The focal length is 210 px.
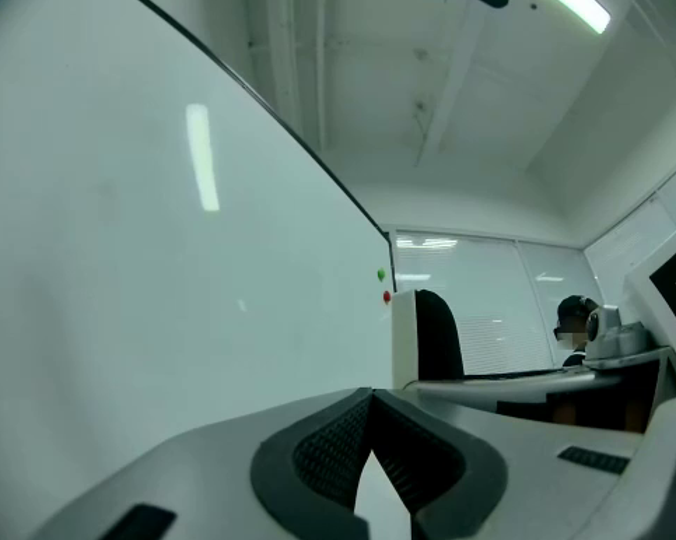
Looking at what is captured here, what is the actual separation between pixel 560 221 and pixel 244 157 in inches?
126.75

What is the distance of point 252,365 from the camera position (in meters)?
0.197

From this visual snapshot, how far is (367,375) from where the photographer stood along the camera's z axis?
359 mm

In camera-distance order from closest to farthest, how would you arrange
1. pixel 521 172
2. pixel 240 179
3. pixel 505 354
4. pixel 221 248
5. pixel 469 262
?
1. pixel 221 248
2. pixel 240 179
3. pixel 505 354
4. pixel 469 262
5. pixel 521 172

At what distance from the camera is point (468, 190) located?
6.198 ft

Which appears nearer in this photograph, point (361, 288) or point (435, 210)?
point (361, 288)

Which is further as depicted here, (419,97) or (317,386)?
(419,97)

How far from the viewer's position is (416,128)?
2020 millimetres

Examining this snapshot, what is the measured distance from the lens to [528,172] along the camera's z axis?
210.8 centimetres

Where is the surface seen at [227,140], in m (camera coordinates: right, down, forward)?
(-0.146, -0.167, 0.243)

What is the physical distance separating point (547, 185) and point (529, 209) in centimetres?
92.1

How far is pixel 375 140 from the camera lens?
2.204 metres

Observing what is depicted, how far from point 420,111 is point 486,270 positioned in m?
1.776

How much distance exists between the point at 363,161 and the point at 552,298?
2.309 m

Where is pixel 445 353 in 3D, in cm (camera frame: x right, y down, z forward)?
(6.9, 5.4, 12.0)

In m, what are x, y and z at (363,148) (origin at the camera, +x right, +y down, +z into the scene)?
(0.249, -1.352, 2.184)

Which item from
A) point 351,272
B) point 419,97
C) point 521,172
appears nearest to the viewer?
point 351,272

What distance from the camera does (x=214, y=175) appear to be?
0.723ft

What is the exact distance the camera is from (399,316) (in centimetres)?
13.1

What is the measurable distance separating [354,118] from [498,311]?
2317 millimetres

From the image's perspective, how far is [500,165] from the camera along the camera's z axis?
2.124 m

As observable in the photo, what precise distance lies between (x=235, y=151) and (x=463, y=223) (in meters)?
1.944

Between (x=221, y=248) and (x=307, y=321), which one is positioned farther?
(x=307, y=321)
